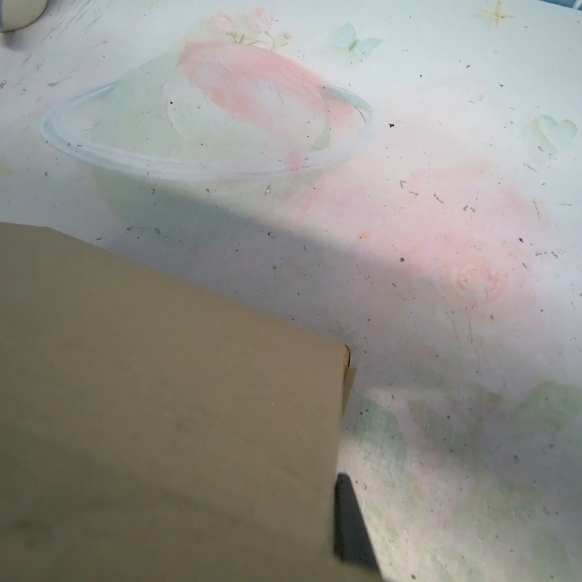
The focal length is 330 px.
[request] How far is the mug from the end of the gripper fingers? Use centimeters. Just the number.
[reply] 44.8
